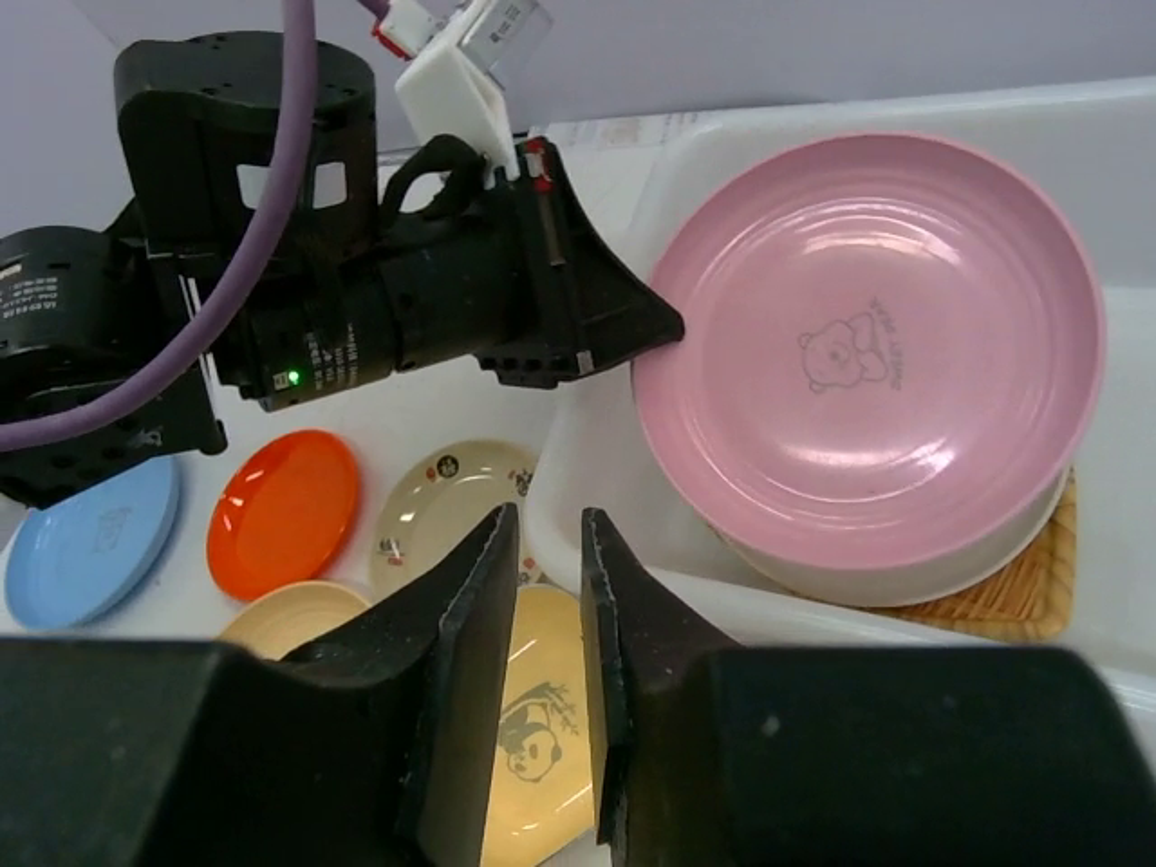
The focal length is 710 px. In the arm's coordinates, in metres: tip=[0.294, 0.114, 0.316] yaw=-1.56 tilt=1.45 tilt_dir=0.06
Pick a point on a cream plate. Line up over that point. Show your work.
Cream plate: at (463, 479)
Where the gripper would land: (768, 743)
Gap right in the picture ≈ -0.201 m
Gap up in the picture ≈ 0.196 m
Picture right, in the arm's axes = (cos(yaw), sin(yaw)) = (cos(-1.56), sin(-1.56)) = (0.011, -1.000)
Picture up, in the arm's axes = (-sin(yaw), cos(yaw)) = (1.000, 0.011)
Move = gap right × picture right + gap up × picture up = -0.201 × (0.011, -1.000) + 0.196 × (1.000, 0.011) = (0.194, 0.203) m
New position = tip + move = (0.294, 0.114) + (0.194, 0.203) = (0.488, 0.317) m
Distance to move = √(0.194² + 0.203²) = 0.281 m
Lined up before moving (within 0.02 m)? 0.281 ≥ 0.02, so no
